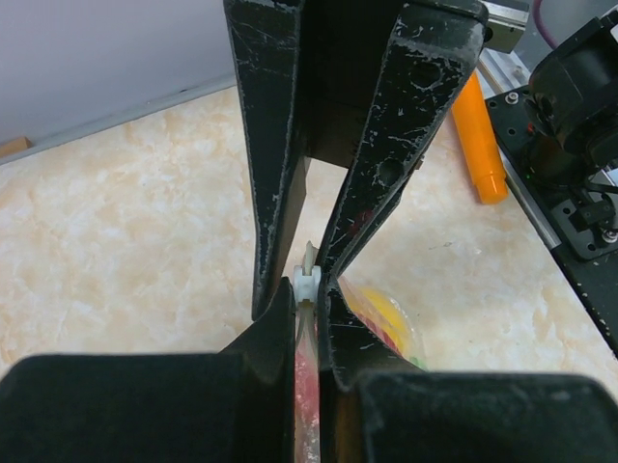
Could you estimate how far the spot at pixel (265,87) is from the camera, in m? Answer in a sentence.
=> Along the camera's viewing axis, the spot at pixel (265,87) is 0.123 m out.
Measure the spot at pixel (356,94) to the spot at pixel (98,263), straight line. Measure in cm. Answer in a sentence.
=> The distance from the spot at pixel (356,94) to the spot at pixel (98,263) is 38.8 cm.
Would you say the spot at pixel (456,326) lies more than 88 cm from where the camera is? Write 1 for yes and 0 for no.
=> 0
